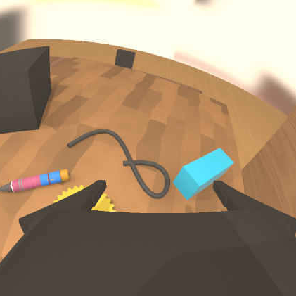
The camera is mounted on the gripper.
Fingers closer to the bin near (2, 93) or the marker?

The marker

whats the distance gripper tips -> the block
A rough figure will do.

Approximately 8 cm

